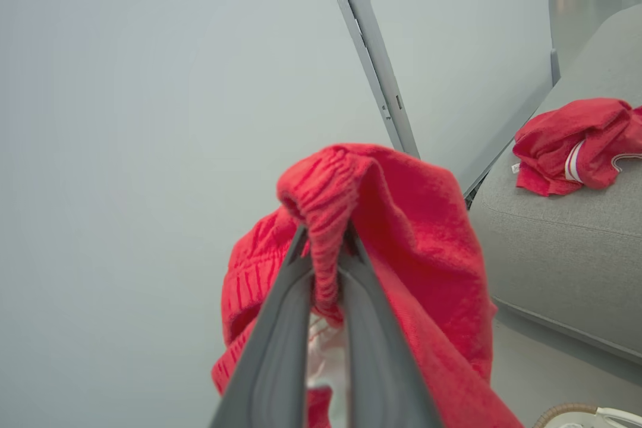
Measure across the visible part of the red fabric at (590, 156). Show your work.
Actual size ≈ 12.8 cm
Edge pixels: (581, 99), (596, 188)
Size in the image = √((596 − 581)² + (188 − 99)²) = 90 px
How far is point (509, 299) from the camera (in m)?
0.570
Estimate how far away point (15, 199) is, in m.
0.339
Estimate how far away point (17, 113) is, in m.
0.322
